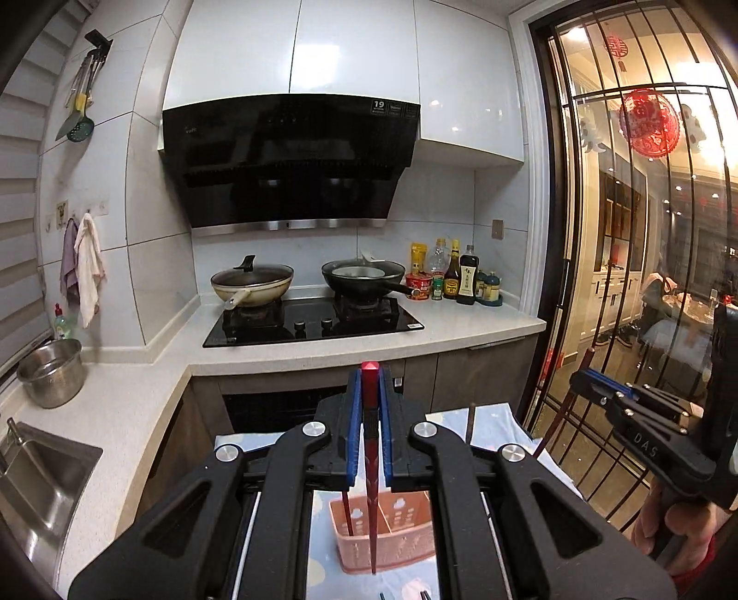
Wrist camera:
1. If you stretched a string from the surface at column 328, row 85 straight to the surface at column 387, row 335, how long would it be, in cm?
88.1 cm
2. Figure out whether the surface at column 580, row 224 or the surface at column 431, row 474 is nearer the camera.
the surface at column 431, row 474
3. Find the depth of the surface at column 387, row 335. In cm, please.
94.0 cm
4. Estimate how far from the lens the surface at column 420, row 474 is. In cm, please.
6.3 cm
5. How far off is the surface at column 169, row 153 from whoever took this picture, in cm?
69.5 cm
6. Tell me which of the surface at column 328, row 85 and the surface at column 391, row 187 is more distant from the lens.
the surface at column 391, row 187
